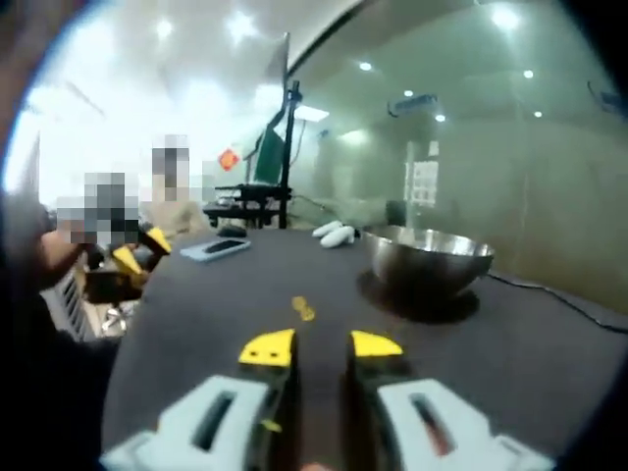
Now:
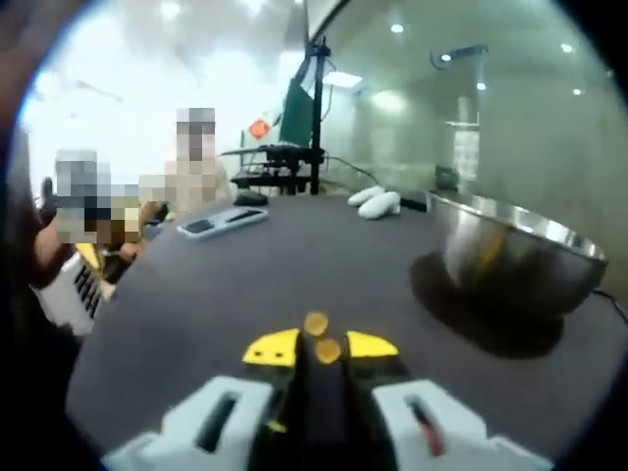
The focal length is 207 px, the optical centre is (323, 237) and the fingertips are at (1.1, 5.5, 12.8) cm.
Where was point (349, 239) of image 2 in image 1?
[314, 263]
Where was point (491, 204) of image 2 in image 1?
[410, 232]
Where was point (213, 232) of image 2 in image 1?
[209, 257]
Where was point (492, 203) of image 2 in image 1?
[410, 231]
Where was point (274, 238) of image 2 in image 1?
[256, 264]
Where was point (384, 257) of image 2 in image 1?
[339, 273]
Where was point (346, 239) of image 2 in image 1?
[312, 263]
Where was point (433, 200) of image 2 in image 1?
[364, 235]
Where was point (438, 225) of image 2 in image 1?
[368, 248]
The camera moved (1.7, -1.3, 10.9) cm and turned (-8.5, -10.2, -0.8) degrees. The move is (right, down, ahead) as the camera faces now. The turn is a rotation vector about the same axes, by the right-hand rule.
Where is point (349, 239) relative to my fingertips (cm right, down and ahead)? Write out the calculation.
Same point in image 1: (314, 263)
Lens distortion: small
Without the rotation = (314, 263) rotated by (8.5, 10.2, 0.8) degrees = (351, 232)
Shift in y = 232 − 239 = -7 px, too small to triangulate
Estimated depth ≈ 29.8 cm
Right of the camera ≈ 3.9 cm
Down from the camera ≈ 0.3 cm
From the fingertips = (right, down, depth) − fingertips = (3.9, 0.3, 29.8) − (1.1, 5.5, 12.8) = (2.8, -5.2, 17.0) cm
Between the fingers? no
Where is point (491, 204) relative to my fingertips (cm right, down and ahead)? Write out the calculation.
Same point in image 1: (410, 232)
Lens distortion: too large to triangulate
Estimated depth ≈ 19.5 cm
Right of the camera ≈ 21.2 cm
Down from the camera ≈ -4.2 cm
From the fingertips = (right, down, depth) − fingertips = (21.2, -4.2, 19.5) − (1.1, 5.5, 12.8) = (20.1, -9.7, 6.7) cm
Between the fingers? no
